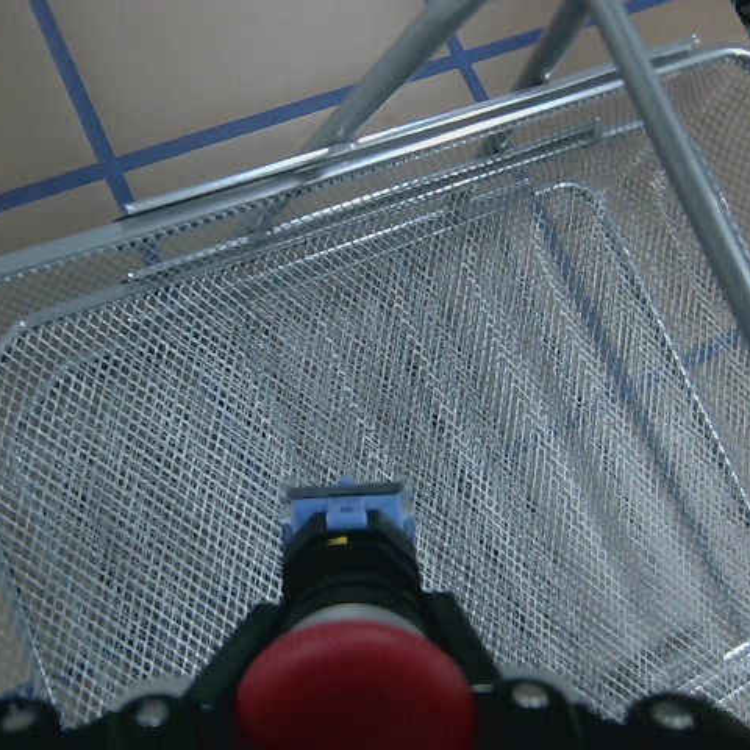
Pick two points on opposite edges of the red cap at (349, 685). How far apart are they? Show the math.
True span ≈ 3.8 cm
Edges: (239, 685), (469, 685)
Span in pixels = 469 - 239 = 230 px
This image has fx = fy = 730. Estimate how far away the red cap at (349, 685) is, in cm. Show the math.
Distance from the camera = focal length · true span / span in pixels = 730 · 3.8 / 230 = 12.1 cm
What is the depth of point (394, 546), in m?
0.169
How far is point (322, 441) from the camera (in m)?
0.360
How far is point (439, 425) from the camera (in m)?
0.369
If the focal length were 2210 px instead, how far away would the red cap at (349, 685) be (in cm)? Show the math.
Distance from the camera = focal length · true span / span in pixels = 2210 · 3.8 / 230 = 36.5 cm
